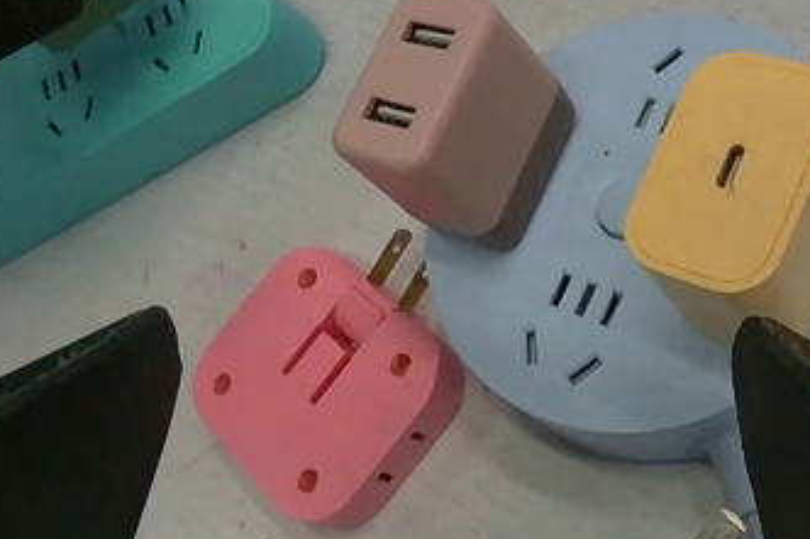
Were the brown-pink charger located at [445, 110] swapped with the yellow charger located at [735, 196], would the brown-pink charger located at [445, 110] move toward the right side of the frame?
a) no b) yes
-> b
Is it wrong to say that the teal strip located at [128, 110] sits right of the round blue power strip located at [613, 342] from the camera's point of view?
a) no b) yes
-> b
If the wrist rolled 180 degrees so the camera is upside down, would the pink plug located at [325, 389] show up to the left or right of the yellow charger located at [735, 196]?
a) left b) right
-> b
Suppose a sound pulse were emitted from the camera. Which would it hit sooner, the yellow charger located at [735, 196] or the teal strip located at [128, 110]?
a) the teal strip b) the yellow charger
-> b
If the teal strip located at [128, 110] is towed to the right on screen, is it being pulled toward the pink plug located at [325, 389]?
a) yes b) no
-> a
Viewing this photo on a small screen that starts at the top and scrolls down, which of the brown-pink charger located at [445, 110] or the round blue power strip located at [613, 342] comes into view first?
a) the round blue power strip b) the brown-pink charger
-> b
